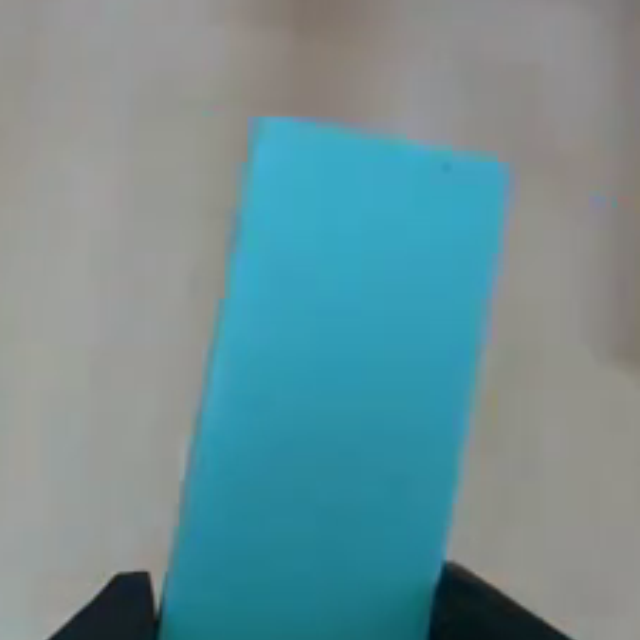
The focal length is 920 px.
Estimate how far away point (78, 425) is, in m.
0.30
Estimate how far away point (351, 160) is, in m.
0.10
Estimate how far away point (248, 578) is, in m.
0.10
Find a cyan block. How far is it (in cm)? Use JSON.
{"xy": [354, 314], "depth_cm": 9.9}
